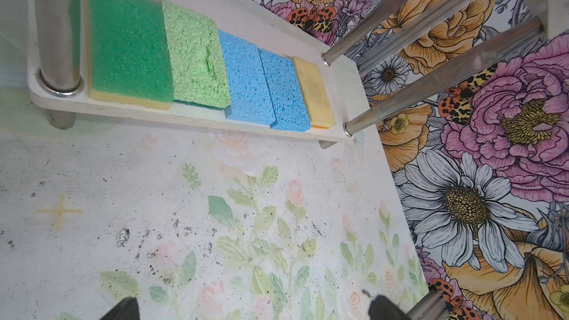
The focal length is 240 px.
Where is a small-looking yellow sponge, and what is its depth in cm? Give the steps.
Position in the image: (310, 79)
Opposite edges: (304, 59), (325, 128)
Size in the image = √((325 - 304)² + (128 - 59)²) = 72 px
Physical size ≈ 12.0 cm
Depth = focal length · physical size / size in the image = 240 · 12.0 / 72 = 40.0 cm
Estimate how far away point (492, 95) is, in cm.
61.8
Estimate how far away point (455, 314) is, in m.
0.674
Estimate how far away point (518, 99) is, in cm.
58.4
